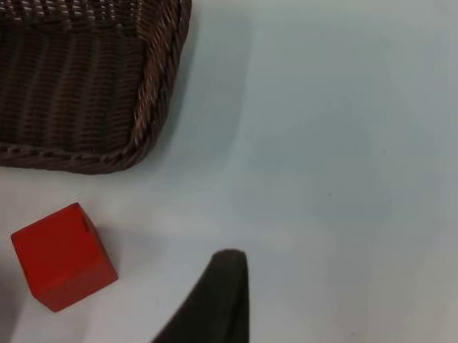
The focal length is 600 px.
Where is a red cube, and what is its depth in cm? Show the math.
Location: (62, 255)
Endpoints: (42, 218), (82, 298)
Span in the image = sqrt((82 - 42)^2 + (298 - 218)^2) = 89 px
True span ≈ 6.4 cm
Depth = focal length * true span / span in the image = 600 * 6.4 / 89 = 43.1 cm
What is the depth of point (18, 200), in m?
0.481
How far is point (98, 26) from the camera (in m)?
0.546
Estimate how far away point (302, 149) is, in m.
0.504
